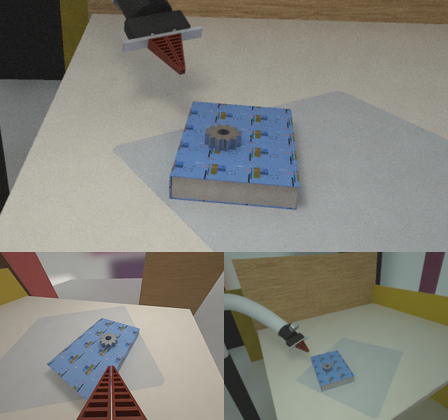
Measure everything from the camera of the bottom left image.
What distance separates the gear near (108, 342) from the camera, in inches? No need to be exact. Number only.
8
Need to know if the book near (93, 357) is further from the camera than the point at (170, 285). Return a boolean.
False
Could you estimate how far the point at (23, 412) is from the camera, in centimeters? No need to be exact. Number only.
16
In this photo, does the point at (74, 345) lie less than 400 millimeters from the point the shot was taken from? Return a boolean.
True
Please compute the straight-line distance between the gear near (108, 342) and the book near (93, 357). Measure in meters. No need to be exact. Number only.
0.05
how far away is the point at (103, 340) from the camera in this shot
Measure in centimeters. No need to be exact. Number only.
22
